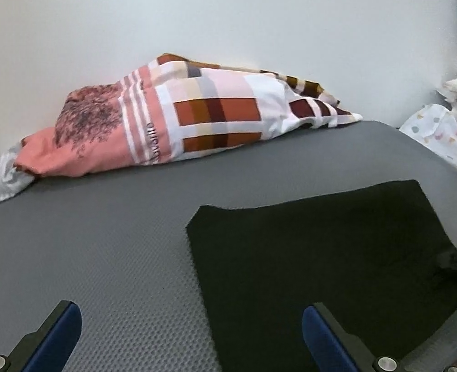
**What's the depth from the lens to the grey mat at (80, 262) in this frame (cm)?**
31.0 centimeters

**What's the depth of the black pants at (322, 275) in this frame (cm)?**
25.0 centimeters

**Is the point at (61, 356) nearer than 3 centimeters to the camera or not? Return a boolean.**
false

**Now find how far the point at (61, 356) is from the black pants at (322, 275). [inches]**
9.2 inches

